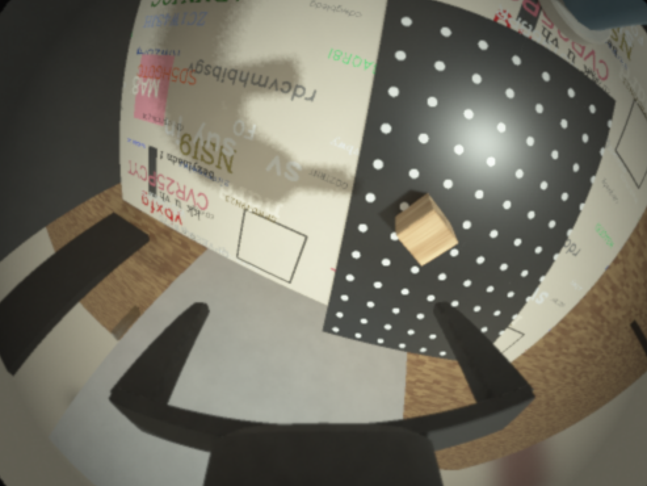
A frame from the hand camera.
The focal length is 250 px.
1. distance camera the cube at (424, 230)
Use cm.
19.4 centimetres.
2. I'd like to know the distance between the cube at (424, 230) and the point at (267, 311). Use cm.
58.9 centimetres.
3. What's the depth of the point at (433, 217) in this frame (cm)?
18.6 centimetres.
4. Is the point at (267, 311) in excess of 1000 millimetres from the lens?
No.
